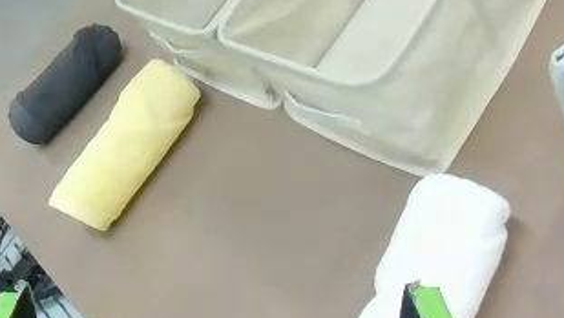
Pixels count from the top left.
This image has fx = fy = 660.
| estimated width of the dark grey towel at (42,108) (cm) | 7.7 |
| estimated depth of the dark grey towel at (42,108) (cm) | 96.2 |
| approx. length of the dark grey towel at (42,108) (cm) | 21.0 |
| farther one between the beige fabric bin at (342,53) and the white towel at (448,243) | beige fabric bin |
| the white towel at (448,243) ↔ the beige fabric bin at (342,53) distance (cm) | 31.3 |
